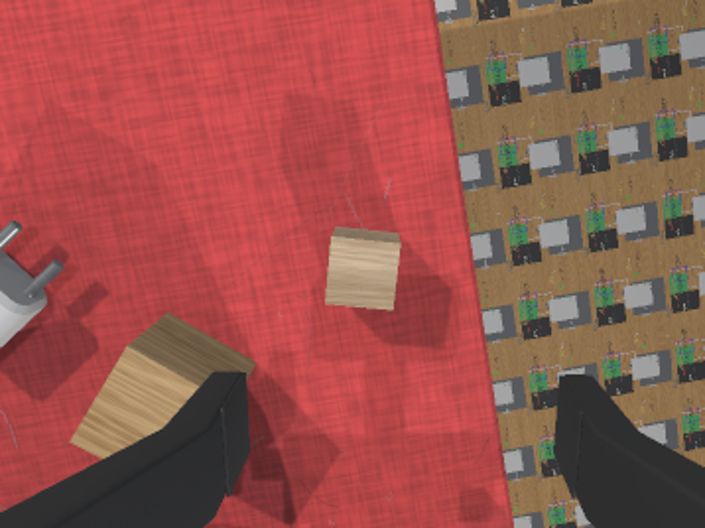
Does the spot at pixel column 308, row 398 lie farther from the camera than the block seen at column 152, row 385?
Yes.
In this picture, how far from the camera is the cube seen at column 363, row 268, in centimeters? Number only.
20.6
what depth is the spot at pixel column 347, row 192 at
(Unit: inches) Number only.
8.9
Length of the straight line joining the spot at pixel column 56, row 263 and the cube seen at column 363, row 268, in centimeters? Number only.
10.9
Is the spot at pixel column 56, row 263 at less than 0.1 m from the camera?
No.
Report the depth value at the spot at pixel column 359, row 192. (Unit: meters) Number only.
0.225
